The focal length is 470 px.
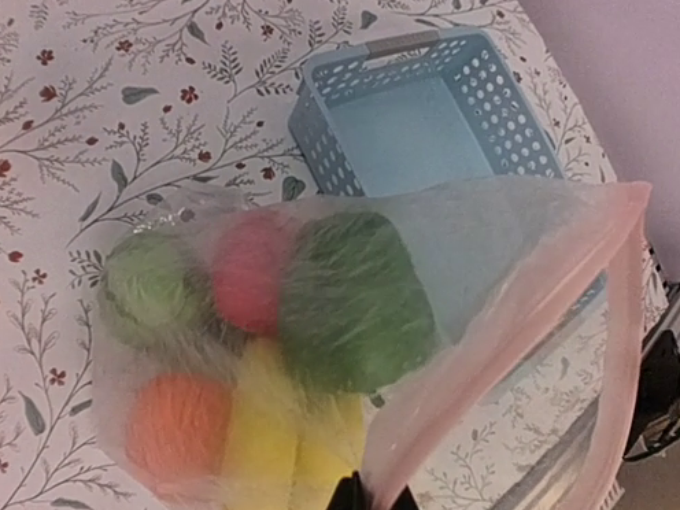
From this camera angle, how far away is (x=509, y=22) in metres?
0.56

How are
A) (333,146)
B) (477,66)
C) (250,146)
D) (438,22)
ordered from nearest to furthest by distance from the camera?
(333,146)
(250,146)
(477,66)
(438,22)

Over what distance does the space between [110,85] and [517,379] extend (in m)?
0.47

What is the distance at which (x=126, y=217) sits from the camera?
0.34 meters

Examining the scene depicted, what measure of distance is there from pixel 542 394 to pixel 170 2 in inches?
21.44

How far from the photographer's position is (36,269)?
305 millimetres

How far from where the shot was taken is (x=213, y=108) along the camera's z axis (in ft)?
1.25

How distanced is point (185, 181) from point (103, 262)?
92 millimetres

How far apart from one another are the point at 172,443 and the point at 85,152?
0.809 ft

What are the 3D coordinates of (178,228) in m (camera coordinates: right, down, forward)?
(-0.124, -0.020, 0.345)

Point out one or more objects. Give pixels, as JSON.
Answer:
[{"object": "pink zipper", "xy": [505, 331]}]

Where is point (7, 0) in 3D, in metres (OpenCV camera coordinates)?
(-0.323, -0.241, 0.326)

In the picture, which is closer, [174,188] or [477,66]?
[174,188]

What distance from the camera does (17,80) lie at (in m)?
0.32

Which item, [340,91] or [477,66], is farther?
[477,66]

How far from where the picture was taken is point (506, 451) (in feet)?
1.36

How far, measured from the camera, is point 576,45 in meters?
0.58

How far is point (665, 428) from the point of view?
0.50 metres
